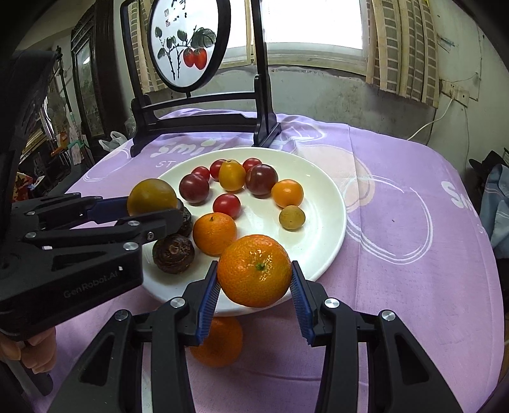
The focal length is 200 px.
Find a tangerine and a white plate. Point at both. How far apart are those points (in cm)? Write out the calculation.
Tangerine: pixel (255, 266), depth ≈ 9.6 cm
White plate: pixel (315, 244), depth ≈ 18.5 cm
Difference across the image ≈ 5.9 cm
Depth difference = 18.5 − 9.6 = 8.9 cm
Straight-line distance = √(difference across the image² + depth difference²) = √(5.9² + 8.9²) = 10.7 cm
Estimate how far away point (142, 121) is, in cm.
41.7
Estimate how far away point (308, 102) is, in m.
0.810
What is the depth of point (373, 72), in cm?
50.3
